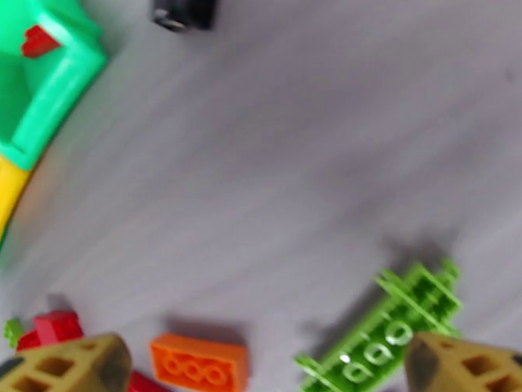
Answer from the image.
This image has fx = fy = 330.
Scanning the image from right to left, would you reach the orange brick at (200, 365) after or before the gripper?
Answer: after
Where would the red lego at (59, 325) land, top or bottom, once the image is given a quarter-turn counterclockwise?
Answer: bottom
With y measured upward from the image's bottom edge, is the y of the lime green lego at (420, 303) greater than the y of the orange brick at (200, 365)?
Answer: yes
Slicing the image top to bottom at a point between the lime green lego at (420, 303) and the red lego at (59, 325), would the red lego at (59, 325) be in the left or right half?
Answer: left
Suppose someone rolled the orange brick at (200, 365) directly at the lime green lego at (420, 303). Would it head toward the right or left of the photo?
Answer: right
